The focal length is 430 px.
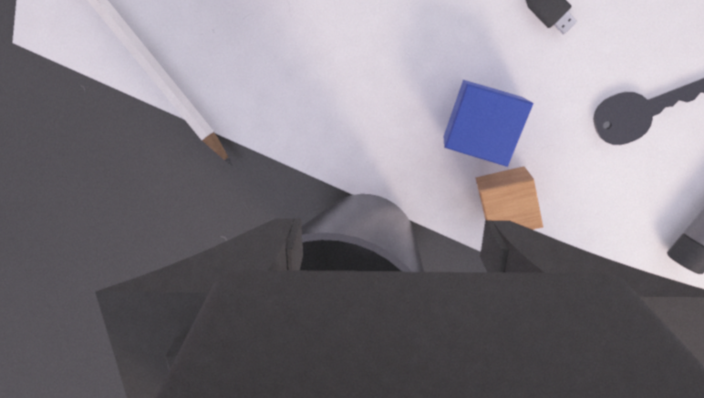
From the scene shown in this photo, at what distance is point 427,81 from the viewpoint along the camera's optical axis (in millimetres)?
225

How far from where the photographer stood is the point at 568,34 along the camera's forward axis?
0.677 ft

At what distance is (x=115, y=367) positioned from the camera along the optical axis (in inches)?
13.25

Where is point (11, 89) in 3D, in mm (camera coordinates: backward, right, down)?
(-275, -214, -69)

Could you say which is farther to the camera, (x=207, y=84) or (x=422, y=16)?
(x=207, y=84)

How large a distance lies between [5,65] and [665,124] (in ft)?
1.23

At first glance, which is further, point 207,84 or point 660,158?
point 207,84

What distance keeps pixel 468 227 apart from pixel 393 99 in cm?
8.4

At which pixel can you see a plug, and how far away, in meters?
(549,6), 0.199 meters

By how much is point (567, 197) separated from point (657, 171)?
0.04 metres

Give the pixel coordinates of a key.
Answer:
[641,110]

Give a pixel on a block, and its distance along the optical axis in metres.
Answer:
(486, 123), 0.197 metres

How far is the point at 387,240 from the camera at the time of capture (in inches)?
6.94

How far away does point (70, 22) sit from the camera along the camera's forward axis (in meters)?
0.25

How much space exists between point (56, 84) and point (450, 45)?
23.7cm

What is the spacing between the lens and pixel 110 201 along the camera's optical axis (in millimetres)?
288

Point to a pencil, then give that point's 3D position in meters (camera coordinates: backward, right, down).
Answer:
(148, 63), at (-0.241, -0.113, -0.075)

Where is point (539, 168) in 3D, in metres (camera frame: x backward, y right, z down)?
(-0.229, 0.100, -0.016)

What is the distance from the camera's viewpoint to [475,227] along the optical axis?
246 millimetres

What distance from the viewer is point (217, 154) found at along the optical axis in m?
0.26

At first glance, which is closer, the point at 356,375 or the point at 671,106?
the point at 356,375
